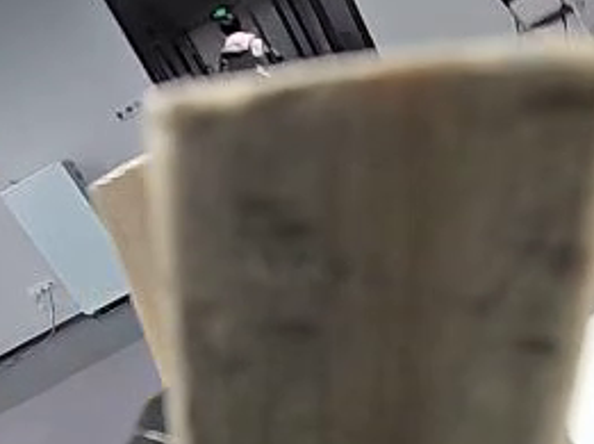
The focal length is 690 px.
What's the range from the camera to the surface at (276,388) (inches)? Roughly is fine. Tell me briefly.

It's 2 in away.

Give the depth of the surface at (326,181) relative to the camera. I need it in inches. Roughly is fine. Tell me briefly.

Looks like 2 in.

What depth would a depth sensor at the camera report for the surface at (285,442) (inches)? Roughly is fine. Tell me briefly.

About 2 in.

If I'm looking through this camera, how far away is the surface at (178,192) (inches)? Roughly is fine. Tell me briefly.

2 in or so.

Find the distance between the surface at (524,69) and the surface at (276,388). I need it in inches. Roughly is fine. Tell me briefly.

Looks like 1 in.

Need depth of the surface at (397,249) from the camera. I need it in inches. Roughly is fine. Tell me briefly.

Its depth is about 2 in.

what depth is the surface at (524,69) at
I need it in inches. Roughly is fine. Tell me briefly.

I'd estimate 2 in.

